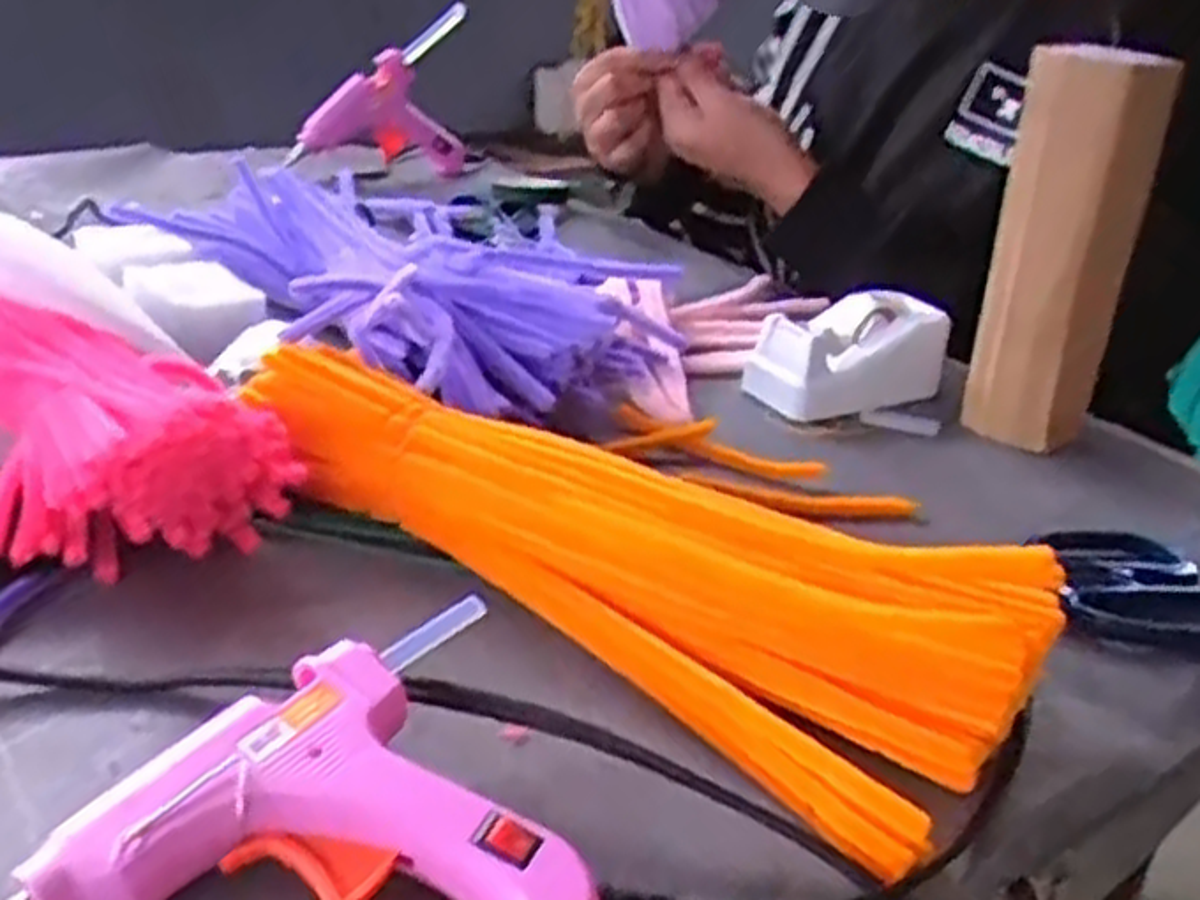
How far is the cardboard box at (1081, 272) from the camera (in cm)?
55.8
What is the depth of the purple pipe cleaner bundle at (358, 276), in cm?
60.9
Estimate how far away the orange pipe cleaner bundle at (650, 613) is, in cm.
40.7
